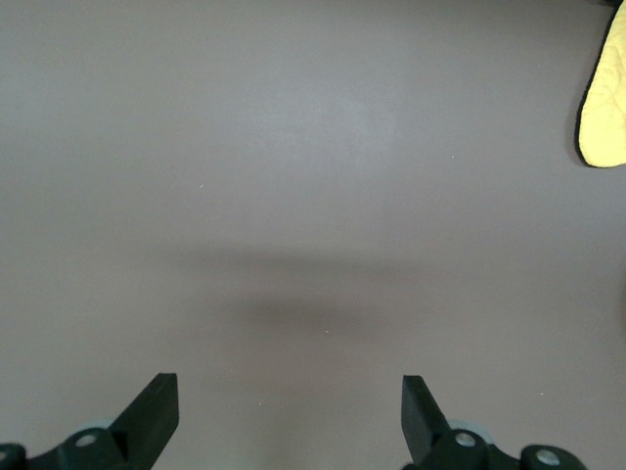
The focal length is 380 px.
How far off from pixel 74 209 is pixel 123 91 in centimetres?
19.0

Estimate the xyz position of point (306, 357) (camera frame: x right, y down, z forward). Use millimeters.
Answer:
(-15, 188, 600)

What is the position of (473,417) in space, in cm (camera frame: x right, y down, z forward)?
(25.9, 29.2, 61.6)

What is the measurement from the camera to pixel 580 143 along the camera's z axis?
53.7 cm

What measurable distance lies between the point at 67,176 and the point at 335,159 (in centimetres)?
39.9

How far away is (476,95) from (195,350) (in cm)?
57.1

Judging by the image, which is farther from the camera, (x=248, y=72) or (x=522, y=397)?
(x=522, y=397)

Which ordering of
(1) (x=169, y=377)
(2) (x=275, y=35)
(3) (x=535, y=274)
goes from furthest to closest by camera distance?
1. (3) (x=535, y=274)
2. (2) (x=275, y=35)
3. (1) (x=169, y=377)

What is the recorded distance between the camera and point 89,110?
1.782ft

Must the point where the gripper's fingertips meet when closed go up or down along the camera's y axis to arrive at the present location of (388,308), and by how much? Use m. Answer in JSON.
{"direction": "down", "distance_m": 0.045}

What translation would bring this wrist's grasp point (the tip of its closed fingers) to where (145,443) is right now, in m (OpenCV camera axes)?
(-0.045, 0.003, -0.043)

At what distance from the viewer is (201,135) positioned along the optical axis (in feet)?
1.797

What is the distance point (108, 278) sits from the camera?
58.3cm

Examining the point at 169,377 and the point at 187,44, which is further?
the point at 187,44

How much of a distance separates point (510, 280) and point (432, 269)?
4.79 inches

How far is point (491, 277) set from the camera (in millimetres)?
579

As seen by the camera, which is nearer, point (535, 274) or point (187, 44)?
point (187, 44)

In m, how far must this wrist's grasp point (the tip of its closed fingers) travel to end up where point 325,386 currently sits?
0.477

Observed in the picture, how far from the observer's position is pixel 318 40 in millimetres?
526

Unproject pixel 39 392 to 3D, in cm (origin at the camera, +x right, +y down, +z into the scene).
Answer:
(-45.1, 24.9, 61.3)

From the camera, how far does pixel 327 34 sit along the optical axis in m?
0.525

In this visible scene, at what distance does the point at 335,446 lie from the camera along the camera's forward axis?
0.625m

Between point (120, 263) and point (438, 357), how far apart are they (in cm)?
51.7

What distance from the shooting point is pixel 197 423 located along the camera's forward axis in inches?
24.42

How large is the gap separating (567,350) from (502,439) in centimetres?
18.2

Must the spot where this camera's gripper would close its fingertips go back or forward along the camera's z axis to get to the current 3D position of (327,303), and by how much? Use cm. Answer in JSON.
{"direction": "forward", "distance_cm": 42.1}

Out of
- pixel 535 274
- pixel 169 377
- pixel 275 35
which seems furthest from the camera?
pixel 535 274
